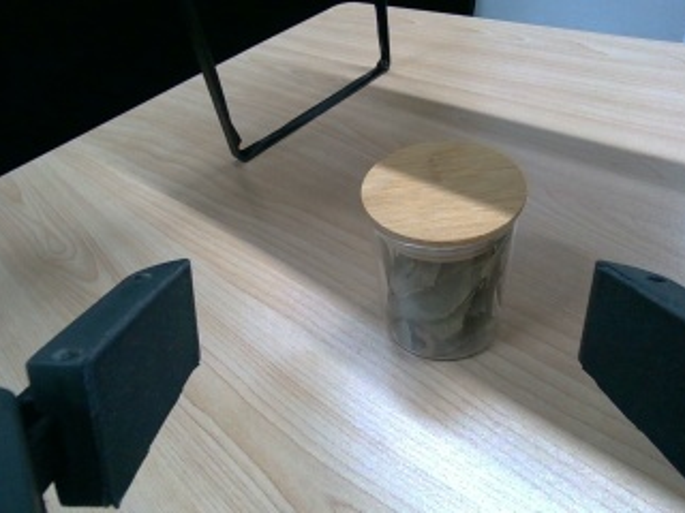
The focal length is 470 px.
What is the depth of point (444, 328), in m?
0.21
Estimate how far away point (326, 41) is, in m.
0.56
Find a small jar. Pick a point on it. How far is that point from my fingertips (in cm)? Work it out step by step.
Where the fingertips would meet: at (384, 283), depth ~ 11.2 cm
Small jar: at (446, 251), depth ~ 17.7 cm
Forward = object depth - fingertip depth = 17.7 - 11.2 = 6.5 cm
Right of the fingertips ~ 2.8 cm
Down from the fingertips ~ -0.8 cm
Straight-line distance = sqrt(forward**2 + right**2 + down**2) = sqrt(6.5**2 + 2.8**2 + (-0.8)**2) = 7.1 cm
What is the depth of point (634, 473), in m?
0.18
